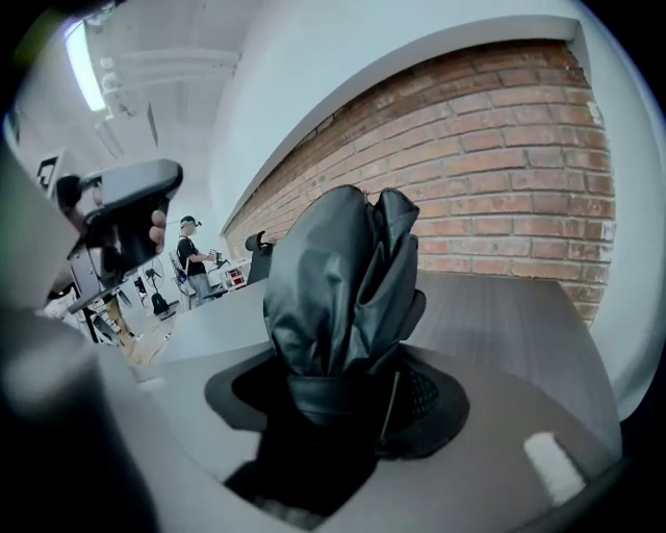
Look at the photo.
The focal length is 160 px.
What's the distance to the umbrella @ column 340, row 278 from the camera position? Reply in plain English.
The depth of the umbrella @ column 340, row 278 is 7.5 centimeters.
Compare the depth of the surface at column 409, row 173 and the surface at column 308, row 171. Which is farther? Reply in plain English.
Between the surface at column 308, row 171 and the surface at column 409, row 173, the one that lies farther from the camera is the surface at column 308, row 171.
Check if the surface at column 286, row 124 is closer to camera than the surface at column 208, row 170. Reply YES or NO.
YES
